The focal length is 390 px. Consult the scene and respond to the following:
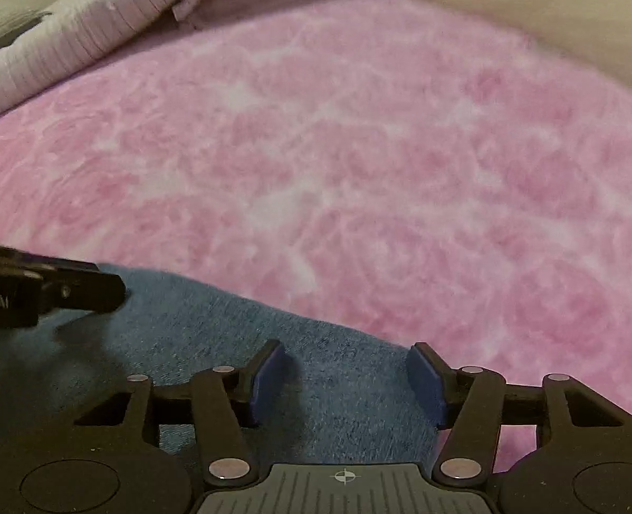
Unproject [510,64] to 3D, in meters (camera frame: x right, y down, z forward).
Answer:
(0.230, -0.234, 0.384)

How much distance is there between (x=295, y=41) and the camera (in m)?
0.470

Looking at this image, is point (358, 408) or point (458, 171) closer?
point (358, 408)

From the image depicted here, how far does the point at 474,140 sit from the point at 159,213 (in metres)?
0.254

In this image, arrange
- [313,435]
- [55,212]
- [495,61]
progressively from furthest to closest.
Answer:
[495,61], [55,212], [313,435]

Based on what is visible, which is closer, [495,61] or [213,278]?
[213,278]

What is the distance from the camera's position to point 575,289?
0.190 meters

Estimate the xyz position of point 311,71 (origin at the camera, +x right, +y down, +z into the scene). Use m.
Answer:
(-0.008, -0.207, 0.401)

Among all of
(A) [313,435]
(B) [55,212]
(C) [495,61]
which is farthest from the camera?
(C) [495,61]

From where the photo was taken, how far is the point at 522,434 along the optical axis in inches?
5.15

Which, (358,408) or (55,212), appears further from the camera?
(55,212)

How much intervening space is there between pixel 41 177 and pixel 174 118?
6.36 inches

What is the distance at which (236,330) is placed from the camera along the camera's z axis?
0.159m

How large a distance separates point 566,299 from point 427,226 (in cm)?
9.7

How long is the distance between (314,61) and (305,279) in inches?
12.39

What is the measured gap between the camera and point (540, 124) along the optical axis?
0.987 ft

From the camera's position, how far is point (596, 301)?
182 mm

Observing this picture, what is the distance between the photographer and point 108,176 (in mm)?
314

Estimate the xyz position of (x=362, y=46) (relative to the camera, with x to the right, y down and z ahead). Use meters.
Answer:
(0.054, -0.265, 0.439)

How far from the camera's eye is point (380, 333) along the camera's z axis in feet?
0.630

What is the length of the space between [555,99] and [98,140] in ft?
1.602

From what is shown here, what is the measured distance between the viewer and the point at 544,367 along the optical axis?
0.165 metres

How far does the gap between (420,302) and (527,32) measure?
45.4cm
